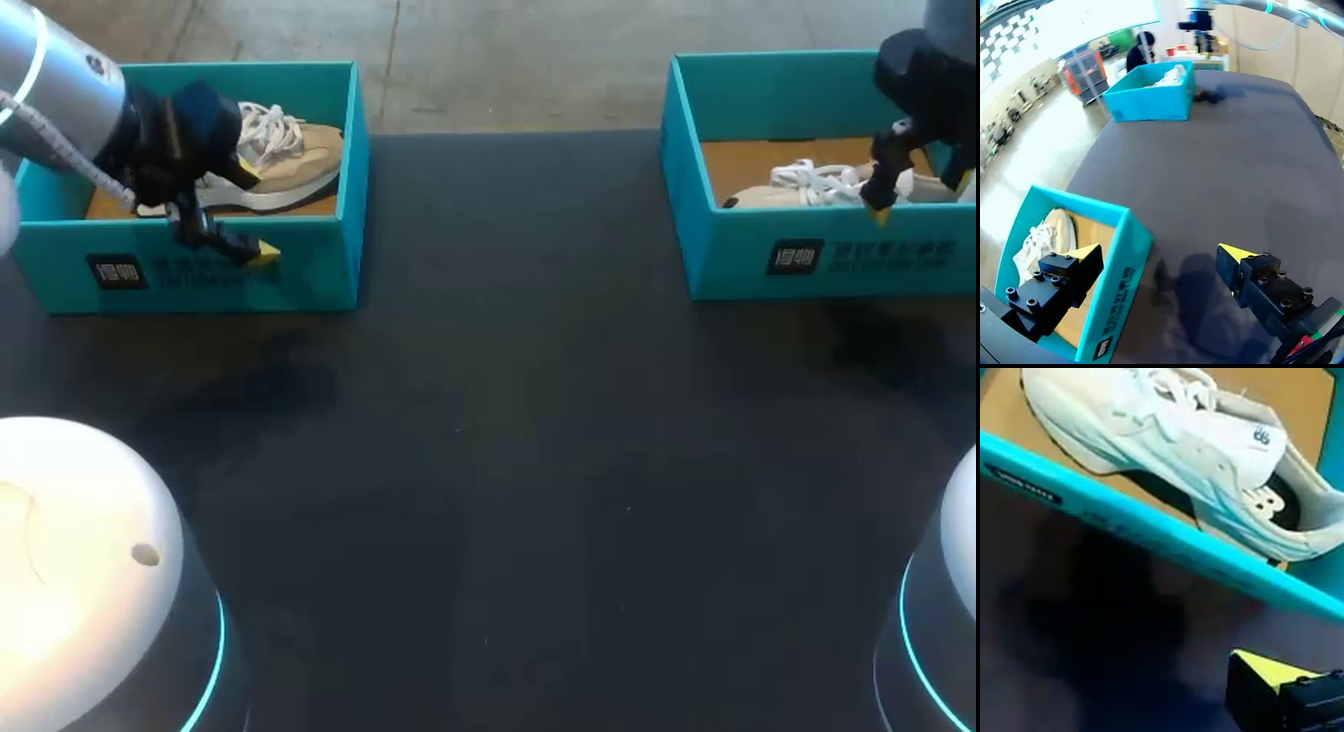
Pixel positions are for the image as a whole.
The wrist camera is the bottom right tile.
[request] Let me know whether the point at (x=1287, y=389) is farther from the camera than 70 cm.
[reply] no
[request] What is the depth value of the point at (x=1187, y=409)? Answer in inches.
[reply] approx. 8.8 in
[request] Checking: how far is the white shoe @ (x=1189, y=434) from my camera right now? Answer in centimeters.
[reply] approx. 21.5 cm
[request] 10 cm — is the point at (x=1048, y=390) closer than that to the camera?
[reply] no
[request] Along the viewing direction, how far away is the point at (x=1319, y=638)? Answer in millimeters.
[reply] approx. 378 mm
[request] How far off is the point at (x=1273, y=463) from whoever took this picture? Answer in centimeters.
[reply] approx. 21.0 cm
